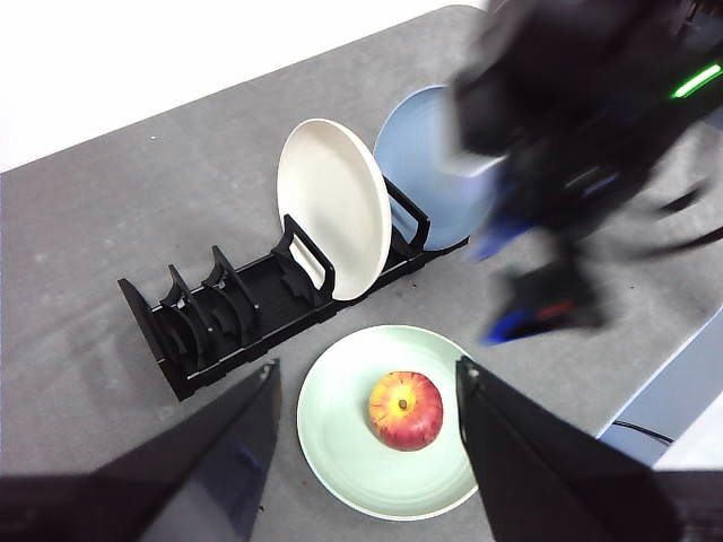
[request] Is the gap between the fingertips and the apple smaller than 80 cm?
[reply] yep
